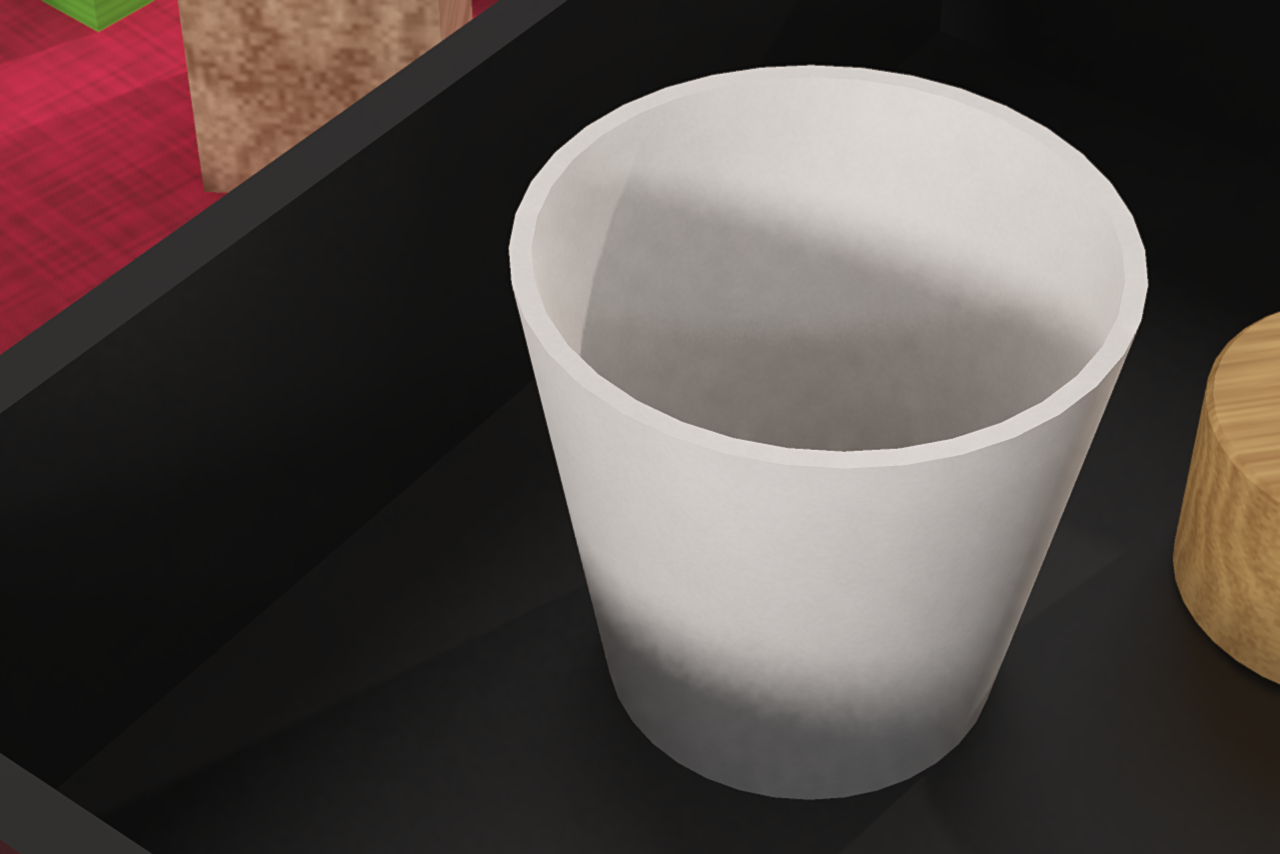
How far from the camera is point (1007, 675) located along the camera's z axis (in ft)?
1.32

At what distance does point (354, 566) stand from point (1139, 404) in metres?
0.14

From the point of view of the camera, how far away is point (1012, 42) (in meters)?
0.52

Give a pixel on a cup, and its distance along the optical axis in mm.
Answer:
(824, 334), 404 mm

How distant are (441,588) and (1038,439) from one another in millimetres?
121

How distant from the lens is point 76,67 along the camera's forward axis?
0.53m

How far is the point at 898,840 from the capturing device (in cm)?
37.8

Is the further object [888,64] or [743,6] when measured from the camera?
[888,64]

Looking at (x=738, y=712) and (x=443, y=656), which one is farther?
(x=443, y=656)

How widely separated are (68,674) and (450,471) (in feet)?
0.27

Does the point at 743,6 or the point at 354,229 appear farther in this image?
the point at 743,6

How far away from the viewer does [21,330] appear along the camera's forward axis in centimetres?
46.5

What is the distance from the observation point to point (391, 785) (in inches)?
15.16

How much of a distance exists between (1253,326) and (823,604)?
103 mm

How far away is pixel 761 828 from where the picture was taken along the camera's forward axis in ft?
1.25

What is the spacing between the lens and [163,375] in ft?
1.19

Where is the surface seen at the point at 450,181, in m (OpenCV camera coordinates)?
(-0.029, -0.038, 0.403)

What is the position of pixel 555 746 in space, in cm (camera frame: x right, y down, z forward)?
(-1.3, 4.8, 39.1)
